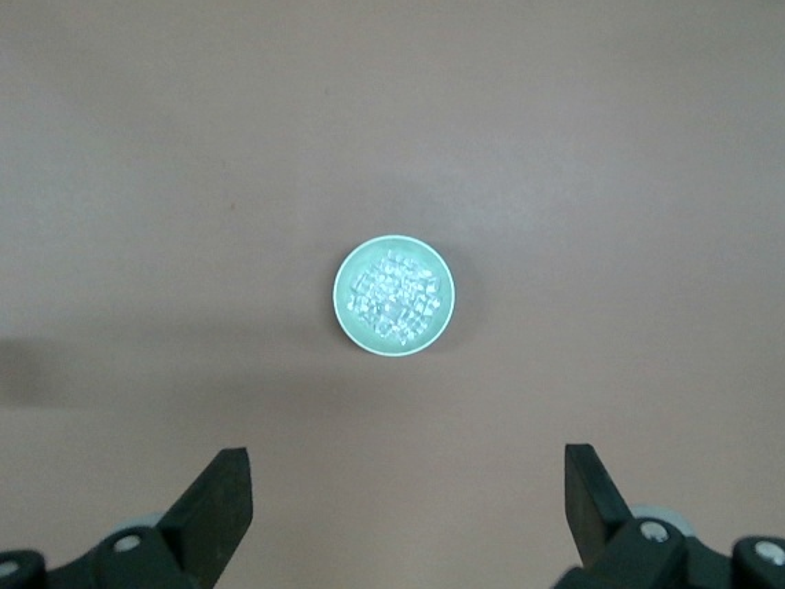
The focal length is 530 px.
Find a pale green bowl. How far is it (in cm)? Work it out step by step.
Pixel: (374, 251)
Endpoints: (333, 295), (454, 295)
Apparent span = 454 − 333 = 121 px
True span ≈ 13.9 cm
Depth = focal length × true span / apparent span = 530 × 13.9 / 121 = 60.9 cm
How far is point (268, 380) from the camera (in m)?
0.639
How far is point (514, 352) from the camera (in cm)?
66.4
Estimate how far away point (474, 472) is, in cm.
66.4
